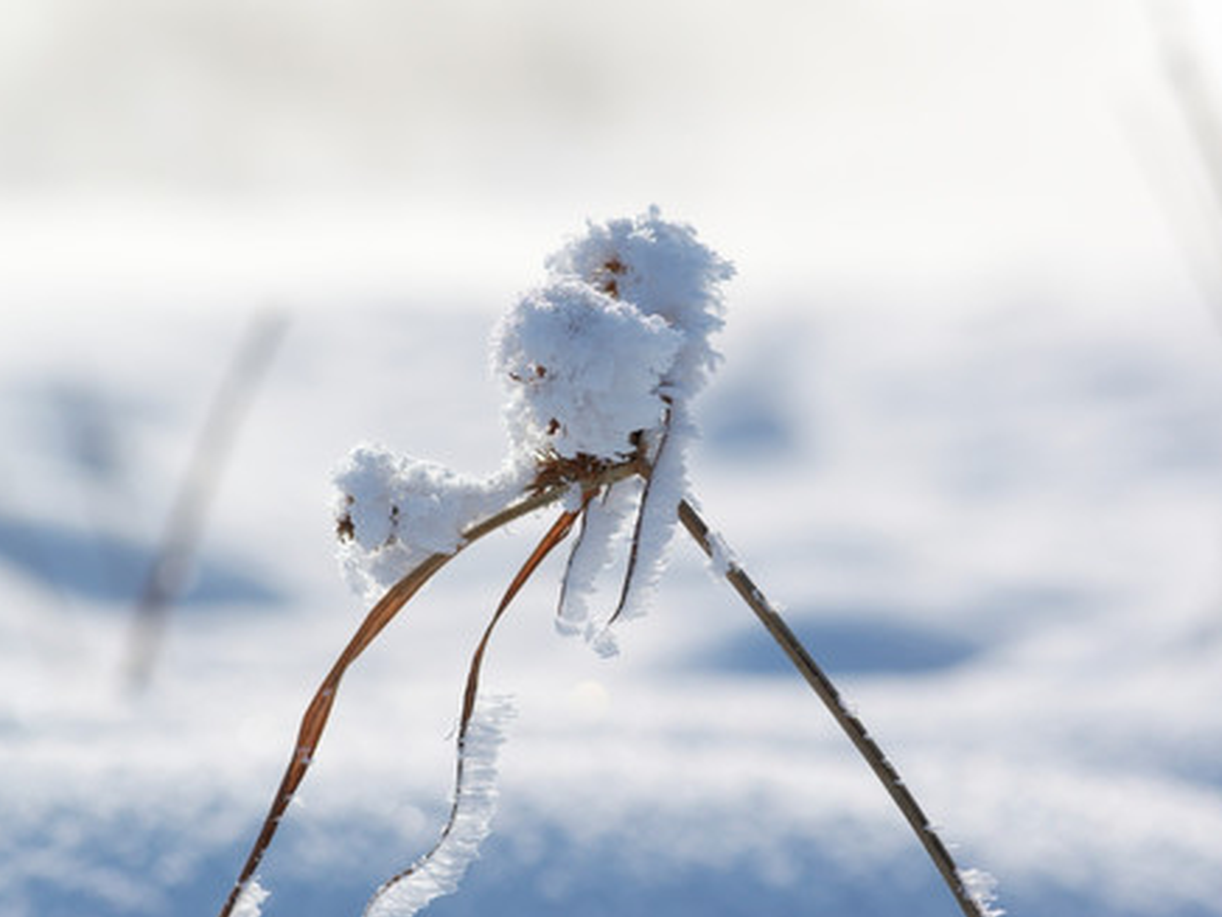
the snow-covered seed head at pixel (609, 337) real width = 0.020 metres
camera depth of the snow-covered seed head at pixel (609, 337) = 0.236 metres
